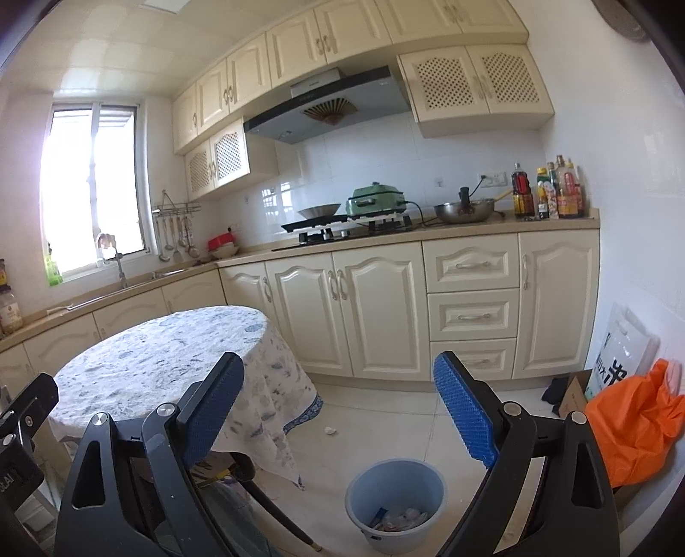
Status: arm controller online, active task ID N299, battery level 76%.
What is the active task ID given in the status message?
N299
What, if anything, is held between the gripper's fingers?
Nothing
If you measured straight from the spot at (235, 91) to the spot @ (330, 431) with a ruler, what would you get? Answer in feet. Format: JSON
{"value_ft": 6.4}
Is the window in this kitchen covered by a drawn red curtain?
No, the window has no red curtain drawn across it.
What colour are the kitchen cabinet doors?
The kitchen cabinet doors are cream.
